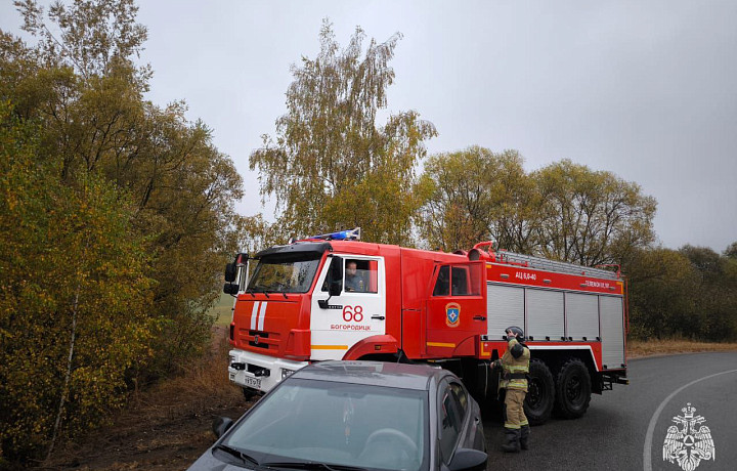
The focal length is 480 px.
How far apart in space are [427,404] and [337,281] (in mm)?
3668

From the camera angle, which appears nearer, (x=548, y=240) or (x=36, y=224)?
(x=36, y=224)

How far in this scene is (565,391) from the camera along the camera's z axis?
905 cm

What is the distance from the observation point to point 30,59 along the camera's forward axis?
15906 millimetres

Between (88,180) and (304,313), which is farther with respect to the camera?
(88,180)

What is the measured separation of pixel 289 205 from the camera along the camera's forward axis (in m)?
16.5

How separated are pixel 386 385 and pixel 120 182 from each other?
48.1ft

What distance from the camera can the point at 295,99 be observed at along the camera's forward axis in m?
19.5

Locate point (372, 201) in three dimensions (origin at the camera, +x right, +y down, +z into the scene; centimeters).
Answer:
(11, -108, 1514)

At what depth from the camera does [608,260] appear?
3112 cm

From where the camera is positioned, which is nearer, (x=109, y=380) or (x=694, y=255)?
(x=109, y=380)

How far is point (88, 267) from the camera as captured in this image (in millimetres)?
9023

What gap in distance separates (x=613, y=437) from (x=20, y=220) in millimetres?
10826

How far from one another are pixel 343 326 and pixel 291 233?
9.08 m

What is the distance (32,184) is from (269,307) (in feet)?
20.0

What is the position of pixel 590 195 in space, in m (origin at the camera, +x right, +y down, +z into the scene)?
(14.12, -2.58, 30.73)

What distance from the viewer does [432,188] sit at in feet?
58.1

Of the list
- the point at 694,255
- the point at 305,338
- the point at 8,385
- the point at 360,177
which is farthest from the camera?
the point at 694,255

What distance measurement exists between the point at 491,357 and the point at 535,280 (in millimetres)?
1847

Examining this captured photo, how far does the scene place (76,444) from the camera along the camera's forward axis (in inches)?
368

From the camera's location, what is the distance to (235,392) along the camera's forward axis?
11047 mm

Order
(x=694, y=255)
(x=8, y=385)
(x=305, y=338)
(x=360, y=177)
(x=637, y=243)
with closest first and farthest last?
(x=305, y=338)
(x=8, y=385)
(x=360, y=177)
(x=637, y=243)
(x=694, y=255)

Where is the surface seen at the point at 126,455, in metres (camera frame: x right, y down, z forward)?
(-3.53, 3.20, 7.03)
